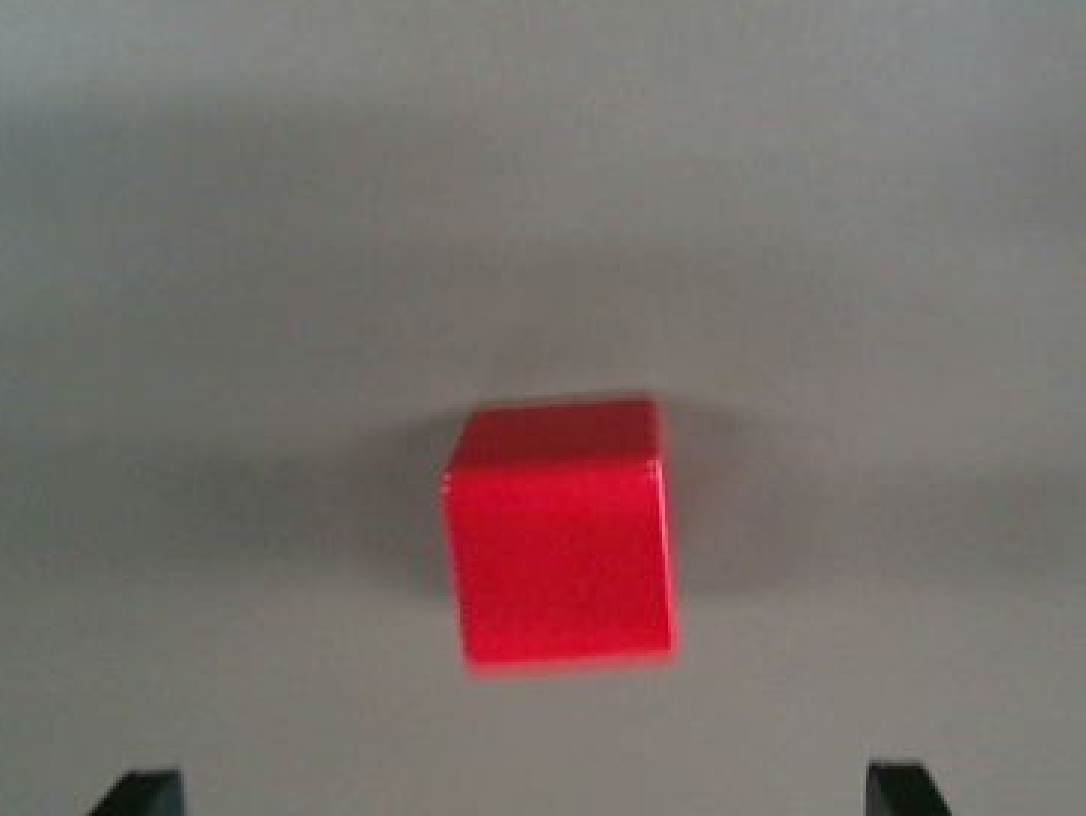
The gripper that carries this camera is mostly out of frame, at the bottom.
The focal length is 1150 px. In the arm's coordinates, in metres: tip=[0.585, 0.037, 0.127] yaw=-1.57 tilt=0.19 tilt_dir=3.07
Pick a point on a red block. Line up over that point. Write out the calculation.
Red block: at (553, 488)
Spot straight below the gripper: (563, 518)
Offset right in the picture: about -0.002 m
Offset up in the picture: about 0.007 m
Picture right, in the arm's axes = (cos(yaw), sin(yaw)) = (cos(-1.57), sin(-1.57)) = (0.001, -1.000)
Picture up, in the arm's axes = (-sin(yaw), cos(yaw)) = (1.000, 0.001)
Move = offset right * picture right + offset up * picture up = -0.002 * (0.001, -1.000) + 0.007 * (1.000, 0.001) = (0.007, 0.002) m
New position = tip + move = (0.585, 0.037) + (0.007, 0.002) = (0.592, 0.039) m
Distance to move = sqrt(0.007^2 + 0.002^2) = 0.007 m
Lined up already (within 0.02 m)? 0.007 < 0.02, so yes
